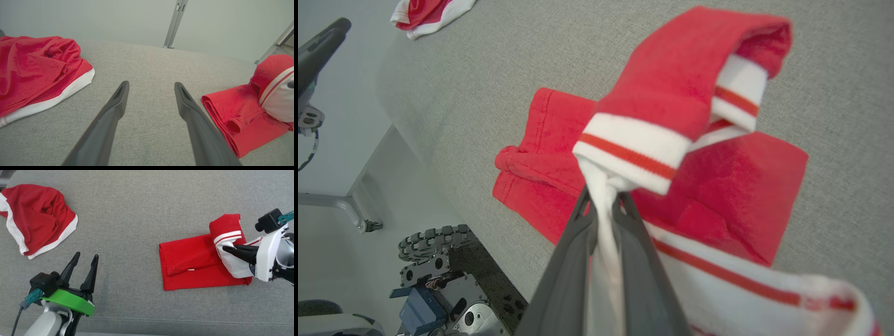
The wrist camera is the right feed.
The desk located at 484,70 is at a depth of 0.298 m.
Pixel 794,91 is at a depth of 0.166 m.
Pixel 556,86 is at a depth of 0.244 m.
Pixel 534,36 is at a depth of 0.275 m.
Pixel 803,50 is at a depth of 0.170 m.
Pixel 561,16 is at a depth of 0.267 m.
